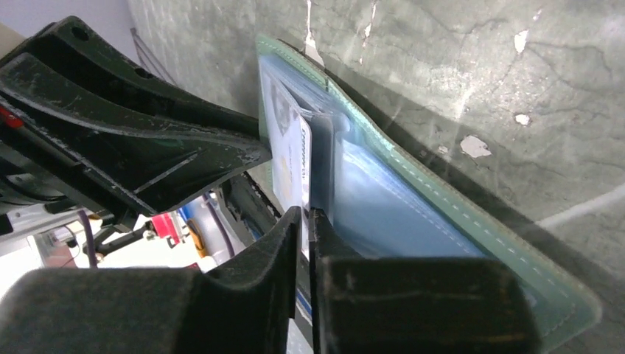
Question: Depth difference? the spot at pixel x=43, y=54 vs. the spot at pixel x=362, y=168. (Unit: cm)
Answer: 4.0

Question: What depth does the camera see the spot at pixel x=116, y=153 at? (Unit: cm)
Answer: 17.0

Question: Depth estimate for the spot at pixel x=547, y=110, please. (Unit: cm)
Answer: 7.1

